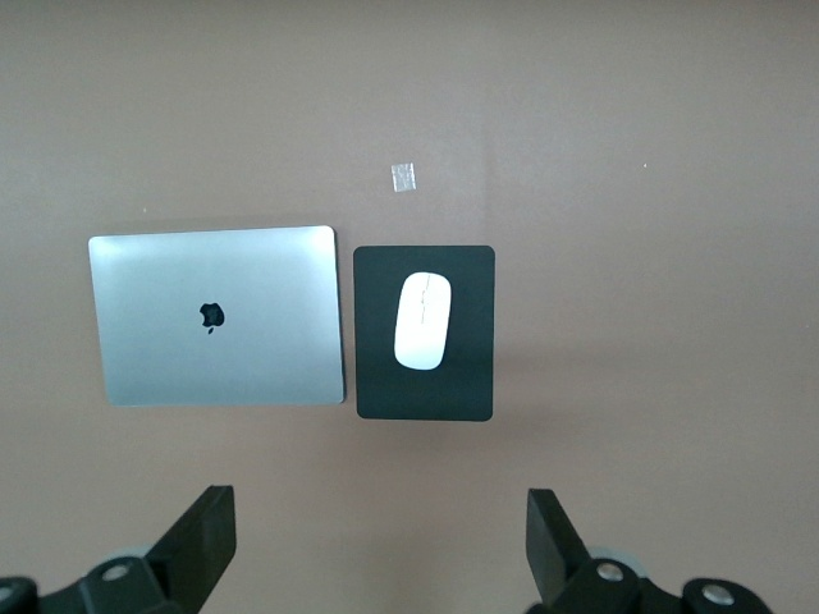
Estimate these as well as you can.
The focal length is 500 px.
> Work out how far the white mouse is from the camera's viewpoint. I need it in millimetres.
567 mm.
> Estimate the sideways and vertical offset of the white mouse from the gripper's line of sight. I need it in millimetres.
20 mm to the right and 15 mm up.
